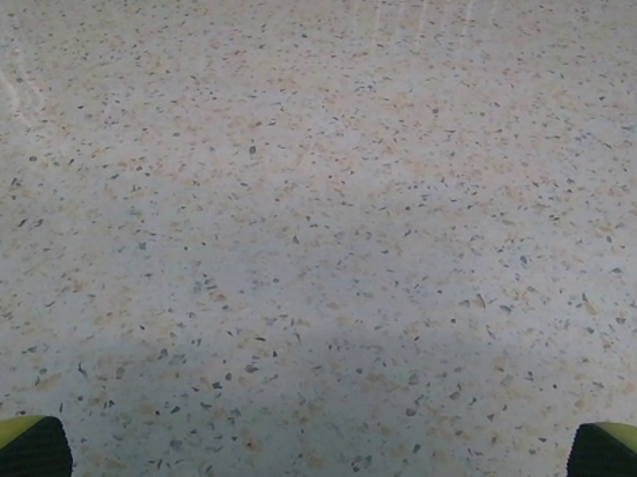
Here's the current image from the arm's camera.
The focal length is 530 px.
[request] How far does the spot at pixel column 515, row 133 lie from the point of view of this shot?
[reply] 0.260m
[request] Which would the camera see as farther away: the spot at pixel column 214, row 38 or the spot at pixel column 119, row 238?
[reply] the spot at pixel column 214, row 38
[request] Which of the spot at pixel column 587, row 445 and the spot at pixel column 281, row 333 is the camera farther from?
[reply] the spot at pixel column 281, row 333
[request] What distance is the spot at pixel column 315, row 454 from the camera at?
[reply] 0.157m
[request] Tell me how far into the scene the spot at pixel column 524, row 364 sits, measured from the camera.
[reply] 0.179m
